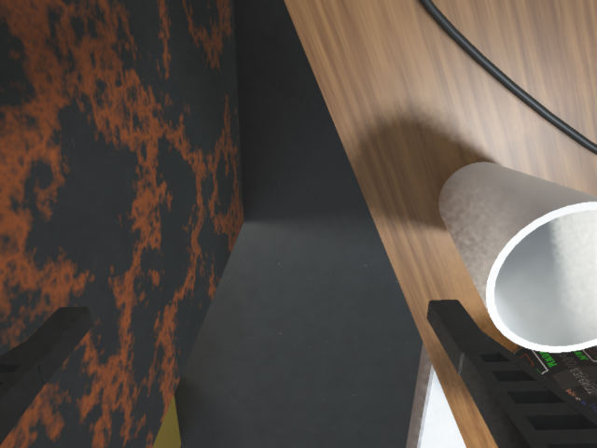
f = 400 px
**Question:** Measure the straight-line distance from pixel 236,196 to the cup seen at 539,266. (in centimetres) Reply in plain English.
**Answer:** Going straight from pixel 236,196 to the cup seen at 539,266 covers 97.4 centimetres.

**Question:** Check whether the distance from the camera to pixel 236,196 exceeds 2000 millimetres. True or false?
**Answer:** False

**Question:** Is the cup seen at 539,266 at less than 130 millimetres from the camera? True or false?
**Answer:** False

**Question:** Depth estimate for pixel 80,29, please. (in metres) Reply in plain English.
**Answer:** The distance between the lens and pixel 80,29 is 0.350 metres.

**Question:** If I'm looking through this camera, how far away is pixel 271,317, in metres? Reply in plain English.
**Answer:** In this image, the depth of pixel 271,317 is roughly 1.400 metres.

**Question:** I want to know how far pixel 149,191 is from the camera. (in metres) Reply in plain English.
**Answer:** In camera coordinates, pixel 149,191 has a depth of 0.510 metres.

